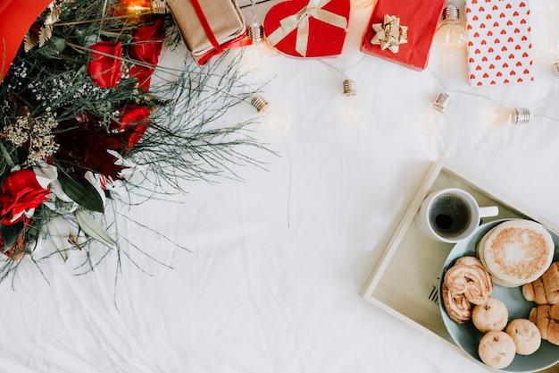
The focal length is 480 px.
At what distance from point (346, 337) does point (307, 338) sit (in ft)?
0.26

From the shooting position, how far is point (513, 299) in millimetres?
907

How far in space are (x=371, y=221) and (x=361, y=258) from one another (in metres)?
0.08

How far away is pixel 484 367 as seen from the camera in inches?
34.6

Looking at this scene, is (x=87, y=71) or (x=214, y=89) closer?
(x=87, y=71)

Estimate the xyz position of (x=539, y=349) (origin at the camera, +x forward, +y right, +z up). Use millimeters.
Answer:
(892, 487, -304)

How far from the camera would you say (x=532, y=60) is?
925 millimetres

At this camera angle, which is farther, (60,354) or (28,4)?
(60,354)

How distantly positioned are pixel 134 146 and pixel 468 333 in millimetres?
704

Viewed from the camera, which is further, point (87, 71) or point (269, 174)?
point (269, 174)

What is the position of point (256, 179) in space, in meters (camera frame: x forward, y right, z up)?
(0.95, -0.05, 0.01)

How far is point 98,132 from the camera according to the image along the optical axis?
71cm

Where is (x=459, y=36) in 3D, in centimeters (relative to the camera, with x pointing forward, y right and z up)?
(92, 35, 29)

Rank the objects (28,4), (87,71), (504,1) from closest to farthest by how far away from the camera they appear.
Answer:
(28,4)
(87,71)
(504,1)

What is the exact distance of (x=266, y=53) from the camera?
3.07 feet

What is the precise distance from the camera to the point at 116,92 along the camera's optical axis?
78cm

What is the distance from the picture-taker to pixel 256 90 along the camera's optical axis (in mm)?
939

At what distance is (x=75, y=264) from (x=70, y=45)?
49cm

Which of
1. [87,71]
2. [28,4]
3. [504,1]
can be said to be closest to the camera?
[28,4]

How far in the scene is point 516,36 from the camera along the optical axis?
3.00 ft

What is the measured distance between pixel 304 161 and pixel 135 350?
0.52 m

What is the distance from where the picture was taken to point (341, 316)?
0.96 meters

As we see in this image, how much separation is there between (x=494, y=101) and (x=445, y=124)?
108 mm
